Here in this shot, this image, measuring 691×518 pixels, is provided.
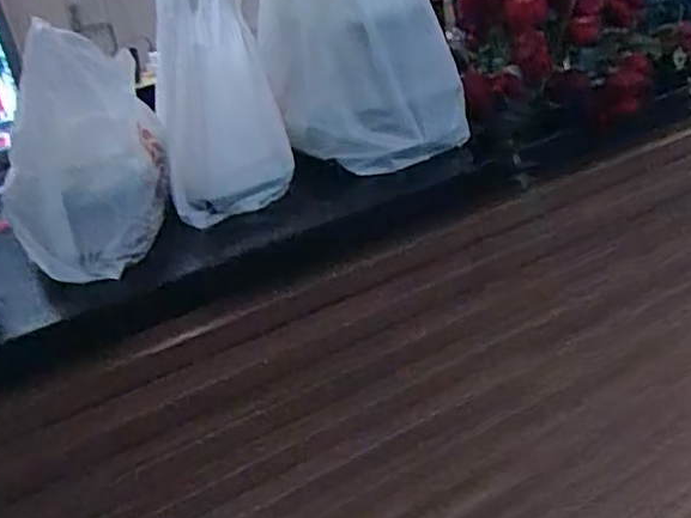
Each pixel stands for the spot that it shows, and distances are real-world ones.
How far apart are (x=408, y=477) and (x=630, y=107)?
2.101ft

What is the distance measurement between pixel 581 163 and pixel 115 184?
2.103ft

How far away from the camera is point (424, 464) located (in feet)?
3.779

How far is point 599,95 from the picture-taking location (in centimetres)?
97.9

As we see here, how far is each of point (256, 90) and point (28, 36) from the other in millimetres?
253

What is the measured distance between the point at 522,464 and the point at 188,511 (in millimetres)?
593

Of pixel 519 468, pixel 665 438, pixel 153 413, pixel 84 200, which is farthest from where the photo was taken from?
pixel 665 438

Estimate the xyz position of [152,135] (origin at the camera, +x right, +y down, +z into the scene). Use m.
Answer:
(-0.236, -0.151, 0.915)

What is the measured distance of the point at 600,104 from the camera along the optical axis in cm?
98.5

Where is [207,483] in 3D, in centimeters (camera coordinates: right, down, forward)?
(-17.6, 28.8, 96.0)

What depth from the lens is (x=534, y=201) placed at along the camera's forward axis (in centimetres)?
101.4

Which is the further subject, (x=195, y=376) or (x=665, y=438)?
(x=665, y=438)

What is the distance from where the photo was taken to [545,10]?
106.6 centimetres

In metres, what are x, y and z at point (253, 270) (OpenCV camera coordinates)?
(-0.107, 0.014, 0.869)

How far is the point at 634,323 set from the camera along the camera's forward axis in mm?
1317

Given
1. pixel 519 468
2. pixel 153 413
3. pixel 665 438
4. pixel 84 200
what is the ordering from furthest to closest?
pixel 665 438 > pixel 519 468 > pixel 153 413 > pixel 84 200

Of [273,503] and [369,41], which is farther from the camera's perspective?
[273,503]

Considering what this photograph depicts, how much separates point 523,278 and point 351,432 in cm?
34.2

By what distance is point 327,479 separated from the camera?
1055mm

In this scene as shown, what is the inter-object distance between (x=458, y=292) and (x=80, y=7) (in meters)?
1.656

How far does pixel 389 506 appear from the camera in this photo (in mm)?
1153

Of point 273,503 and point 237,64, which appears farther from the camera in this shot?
point 273,503

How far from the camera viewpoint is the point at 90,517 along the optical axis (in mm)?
874
